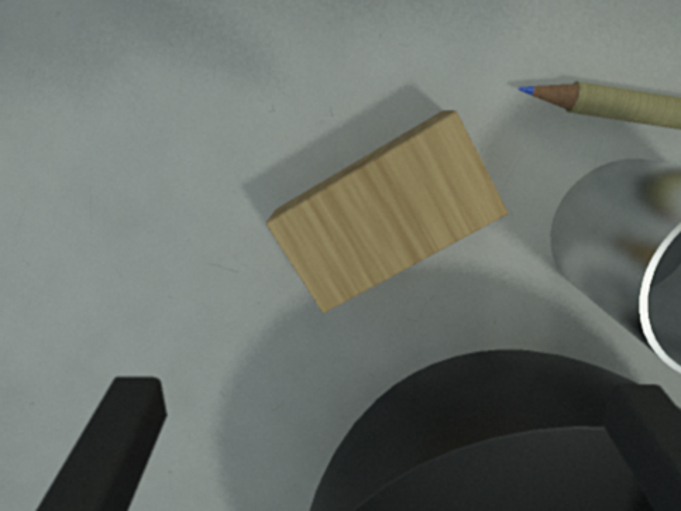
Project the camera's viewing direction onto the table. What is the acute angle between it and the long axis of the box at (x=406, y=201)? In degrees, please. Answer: 55
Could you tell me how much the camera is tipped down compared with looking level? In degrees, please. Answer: 74
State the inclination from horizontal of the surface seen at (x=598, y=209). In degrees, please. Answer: 90
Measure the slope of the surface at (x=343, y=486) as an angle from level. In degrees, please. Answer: 88
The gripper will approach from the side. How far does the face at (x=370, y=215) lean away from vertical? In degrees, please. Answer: 90
